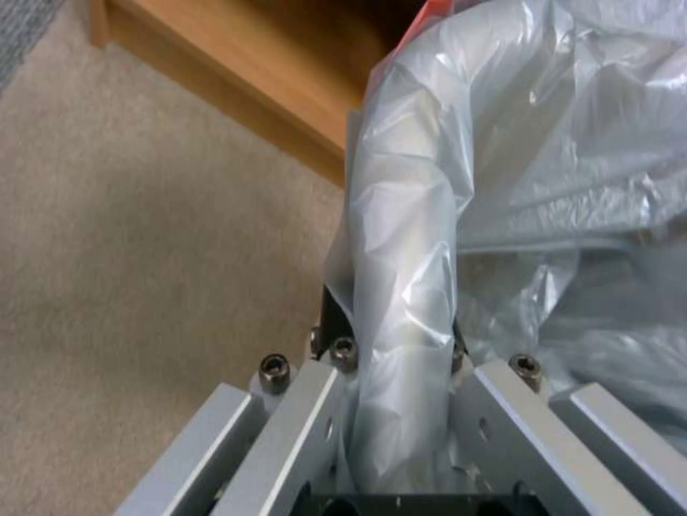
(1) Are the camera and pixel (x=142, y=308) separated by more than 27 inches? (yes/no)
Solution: no
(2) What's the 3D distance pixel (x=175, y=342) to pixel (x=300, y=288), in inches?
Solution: 5.6
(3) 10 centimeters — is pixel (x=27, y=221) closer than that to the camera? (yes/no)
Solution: no
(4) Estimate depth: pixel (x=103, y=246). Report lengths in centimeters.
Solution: 32.4
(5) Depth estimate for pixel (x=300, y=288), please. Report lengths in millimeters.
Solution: 421
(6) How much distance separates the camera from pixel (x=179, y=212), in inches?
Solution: 14.5
